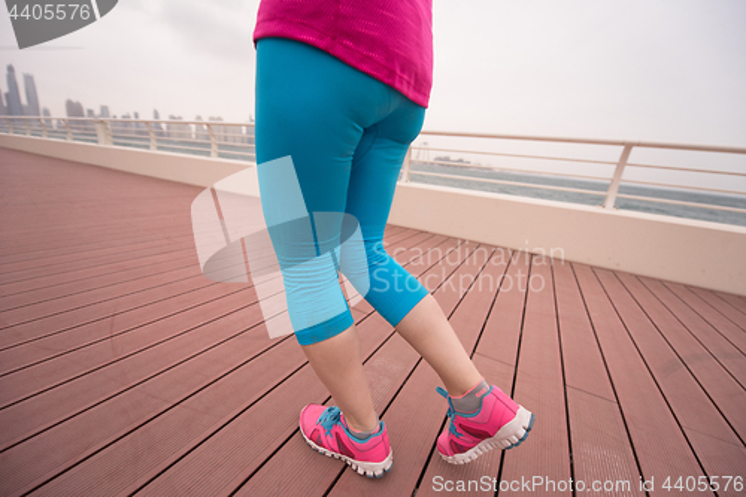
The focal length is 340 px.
> The blue capri leggings — depth, in mm? No need to be exact. Write numbers in words.
Six hundred three millimetres
> Please tell me the depth of the shoe sole @ column 499, row 439 as seen from the camera. In mm, please. No need to be exact. Write numbers in words.
Seven hundred fifty-three millimetres
> Which one is more in the foreground, the spot at column 331, row 66 or the pink running shoe @ column 484, row 427?
The spot at column 331, row 66
> Which one is more in the foreground, the spot at column 278, row 26 or the spot at column 490, row 402?
The spot at column 278, row 26
